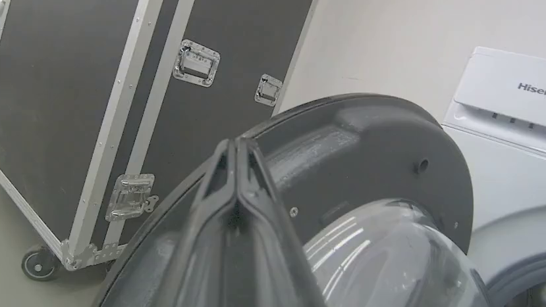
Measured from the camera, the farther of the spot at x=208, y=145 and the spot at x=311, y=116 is the spot at x=208, y=145.
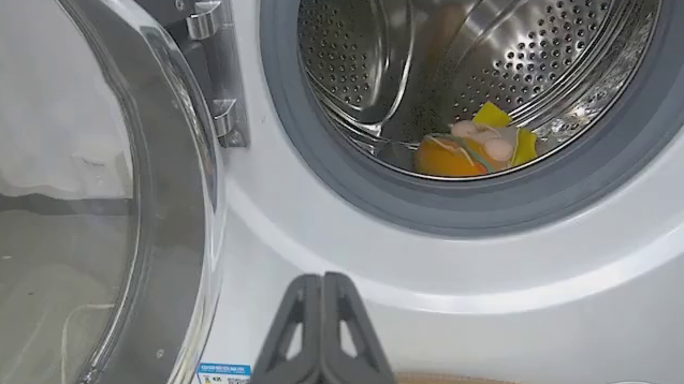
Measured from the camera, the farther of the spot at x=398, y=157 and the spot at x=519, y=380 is the spot at x=398, y=157.
